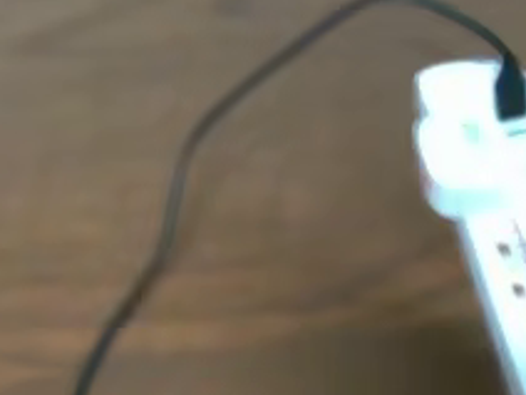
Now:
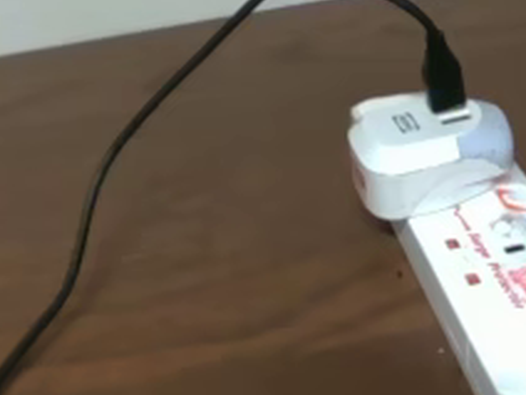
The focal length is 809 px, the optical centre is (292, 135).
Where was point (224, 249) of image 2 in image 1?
[295, 213]
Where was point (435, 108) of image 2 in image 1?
[501, 115]
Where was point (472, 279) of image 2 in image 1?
[518, 289]
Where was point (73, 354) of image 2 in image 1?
[165, 311]
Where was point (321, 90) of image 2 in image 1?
[389, 38]
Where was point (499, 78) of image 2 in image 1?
out of view
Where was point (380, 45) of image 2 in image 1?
out of view
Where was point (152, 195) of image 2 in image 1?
[228, 143]
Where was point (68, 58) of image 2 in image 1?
out of view
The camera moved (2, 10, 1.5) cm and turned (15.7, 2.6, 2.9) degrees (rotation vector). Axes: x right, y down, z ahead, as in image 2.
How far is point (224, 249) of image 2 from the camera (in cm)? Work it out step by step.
Match in image 1: (295, 213)
Lens distortion: small
Without the rotation = (295, 213) rotated by (-15.7, -2.6, -2.9) degrees = (267, 450)
Parallax in y = 450 - 249 = 201 px
Pixels from centre = 450 - 135 = 315 px
Depth = (focal length * move down - pixels from centre * move ahead) / parallax = (809 * 10 - 315 * 1.5) / 201 = (8090 - 472.5) / 201 = 7617.5 / 201 = 37.9 cm
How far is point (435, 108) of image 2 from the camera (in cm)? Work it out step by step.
Match in image 1: (501, 115)
Lens distortion: small
Without the rotation = (501, 115) rotated by (-15.7, -2.6, -2.9) degrees = (472, 330)
Parallax in y = 330 - 108 = 222 px
Pixels from centre = 330 - 135 = 195 px
Depth = (focal length * move down - pixels from centre * move ahead) / parallax = (809 * 10 - 195 * 1.5) / 222 = (8090 - 292.5) / 222 = 7797.5 / 222 = 35.1 cm
